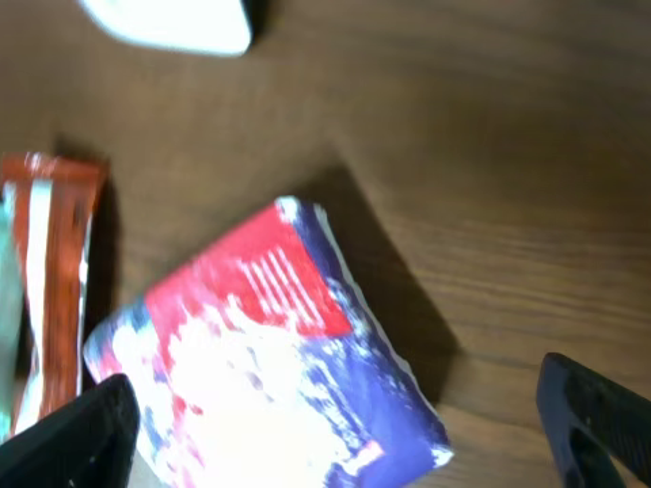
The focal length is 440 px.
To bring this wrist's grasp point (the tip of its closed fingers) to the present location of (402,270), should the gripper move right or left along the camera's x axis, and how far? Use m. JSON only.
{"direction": "right", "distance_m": 0.042}

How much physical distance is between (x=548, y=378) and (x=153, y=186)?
0.227 metres

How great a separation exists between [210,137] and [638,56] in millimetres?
238

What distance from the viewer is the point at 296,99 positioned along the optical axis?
248mm

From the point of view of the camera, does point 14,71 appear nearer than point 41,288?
No

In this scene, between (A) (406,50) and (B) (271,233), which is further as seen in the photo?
(A) (406,50)

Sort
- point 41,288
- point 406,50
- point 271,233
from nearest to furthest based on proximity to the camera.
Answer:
point 271,233 < point 41,288 < point 406,50

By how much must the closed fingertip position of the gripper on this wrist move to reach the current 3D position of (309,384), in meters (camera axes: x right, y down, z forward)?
(-0.006, 0.024, 0.087)

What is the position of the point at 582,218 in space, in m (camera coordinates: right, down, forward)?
(0.137, -0.013, 0.233)

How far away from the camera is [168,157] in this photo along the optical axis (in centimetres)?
25.2

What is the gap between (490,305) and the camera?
23.4 centimetres

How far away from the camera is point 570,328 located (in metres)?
0.230

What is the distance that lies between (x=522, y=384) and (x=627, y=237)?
0.311 ft

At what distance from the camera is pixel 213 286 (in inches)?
7.41

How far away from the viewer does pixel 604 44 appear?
23.6cm

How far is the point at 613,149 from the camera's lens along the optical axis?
233mm

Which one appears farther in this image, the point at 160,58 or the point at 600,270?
the point at 160,58

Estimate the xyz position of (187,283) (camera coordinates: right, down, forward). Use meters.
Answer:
(-0.060, 0.017, 0.191)

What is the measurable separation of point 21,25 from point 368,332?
27.5cm

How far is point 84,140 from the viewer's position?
10.07 inches

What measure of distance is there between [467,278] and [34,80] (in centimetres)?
27.7

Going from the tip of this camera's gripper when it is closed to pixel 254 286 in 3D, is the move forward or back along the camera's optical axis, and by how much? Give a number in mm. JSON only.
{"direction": "forward", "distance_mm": 91}

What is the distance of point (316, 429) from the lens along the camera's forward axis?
18.2 centimetres

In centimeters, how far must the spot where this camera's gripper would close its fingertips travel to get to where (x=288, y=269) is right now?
9.6

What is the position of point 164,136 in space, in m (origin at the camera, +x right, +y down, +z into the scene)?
(-0.093, -0.062, 0.252)

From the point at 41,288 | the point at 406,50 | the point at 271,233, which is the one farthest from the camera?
the point at 406,50

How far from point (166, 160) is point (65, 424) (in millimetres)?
204
